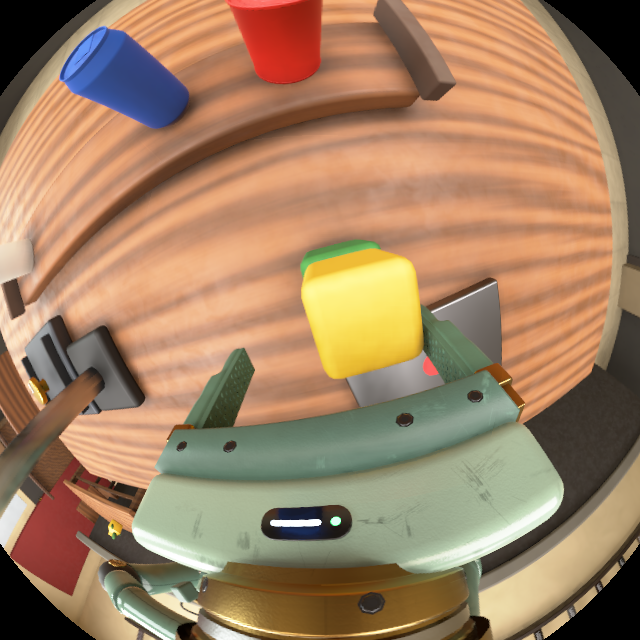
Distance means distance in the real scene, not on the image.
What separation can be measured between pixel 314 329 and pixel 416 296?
0.163 feet

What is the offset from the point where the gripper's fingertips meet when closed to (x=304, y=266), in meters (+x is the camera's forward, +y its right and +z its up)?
(0.011, -0.016, 0.051)

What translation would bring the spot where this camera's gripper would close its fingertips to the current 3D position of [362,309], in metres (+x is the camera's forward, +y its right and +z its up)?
(-0.050, 0.014, 0.018)

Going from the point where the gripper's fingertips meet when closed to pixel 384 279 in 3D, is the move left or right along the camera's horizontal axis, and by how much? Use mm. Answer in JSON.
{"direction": "right", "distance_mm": 23}

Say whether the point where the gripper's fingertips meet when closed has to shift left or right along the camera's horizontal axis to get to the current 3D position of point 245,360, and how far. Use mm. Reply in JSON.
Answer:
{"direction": "left", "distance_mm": 55}

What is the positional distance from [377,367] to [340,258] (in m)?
0.068

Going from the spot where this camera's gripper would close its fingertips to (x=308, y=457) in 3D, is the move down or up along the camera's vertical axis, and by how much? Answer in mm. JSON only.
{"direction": "down", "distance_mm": 20}

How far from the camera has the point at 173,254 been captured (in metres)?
0.224

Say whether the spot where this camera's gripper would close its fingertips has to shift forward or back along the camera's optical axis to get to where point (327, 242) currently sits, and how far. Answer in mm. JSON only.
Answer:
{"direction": "forward", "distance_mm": 75}

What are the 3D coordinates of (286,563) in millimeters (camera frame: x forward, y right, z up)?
(27, -6, -45)

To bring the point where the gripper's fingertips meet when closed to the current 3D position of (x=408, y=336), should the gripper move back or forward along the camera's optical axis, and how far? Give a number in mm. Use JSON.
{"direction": "back", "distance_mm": 45}

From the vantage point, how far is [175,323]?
254 millimetres

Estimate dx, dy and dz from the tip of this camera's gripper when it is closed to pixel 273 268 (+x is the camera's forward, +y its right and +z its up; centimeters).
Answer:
(8.3, -5.2, 6.6)

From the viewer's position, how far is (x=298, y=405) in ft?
0.982

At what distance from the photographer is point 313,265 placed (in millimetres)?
140

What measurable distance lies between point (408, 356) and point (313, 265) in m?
0.076

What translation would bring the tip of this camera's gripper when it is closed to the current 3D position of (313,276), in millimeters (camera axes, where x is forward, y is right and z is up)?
(-47, -7, 33)

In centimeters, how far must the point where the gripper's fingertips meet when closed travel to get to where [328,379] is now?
14.6

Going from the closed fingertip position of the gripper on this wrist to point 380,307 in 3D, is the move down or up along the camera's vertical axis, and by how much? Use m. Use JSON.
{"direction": "up", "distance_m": 0.019}

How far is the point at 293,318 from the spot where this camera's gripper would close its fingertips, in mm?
109
